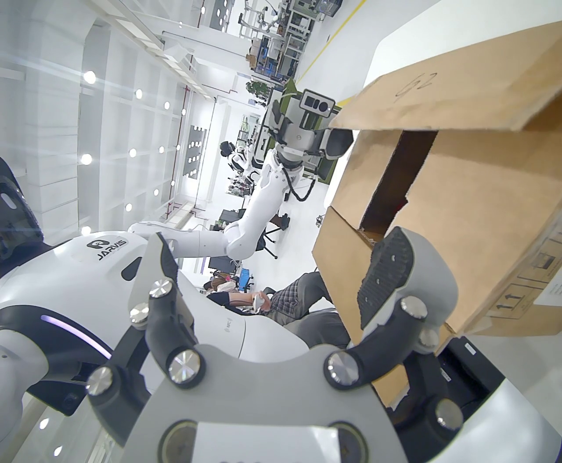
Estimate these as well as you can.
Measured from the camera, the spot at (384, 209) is 11.6in away.
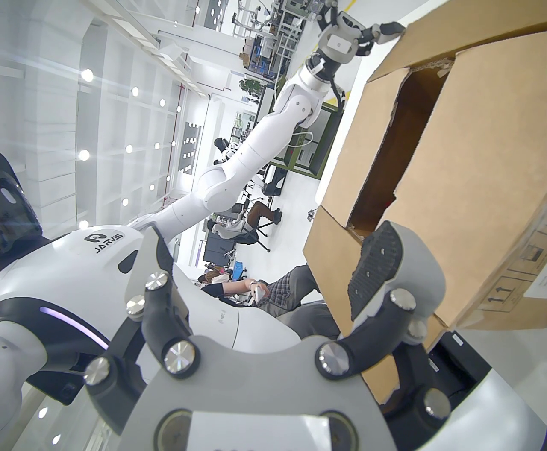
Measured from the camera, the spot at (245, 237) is 147.9in away.
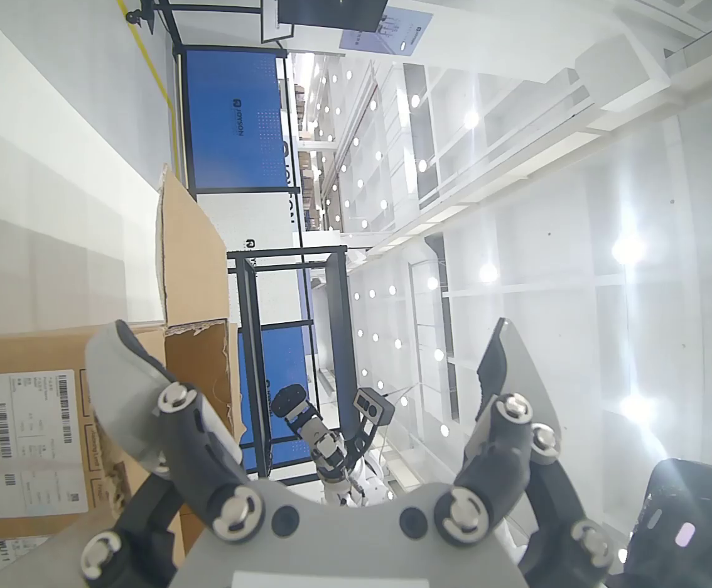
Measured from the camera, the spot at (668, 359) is 76.4in away.
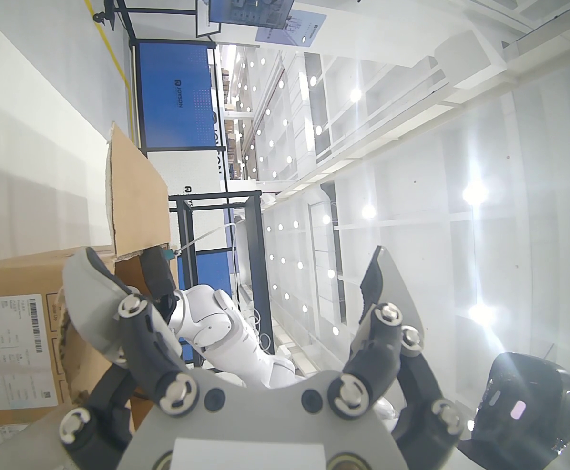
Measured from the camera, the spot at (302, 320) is 227.1in away.
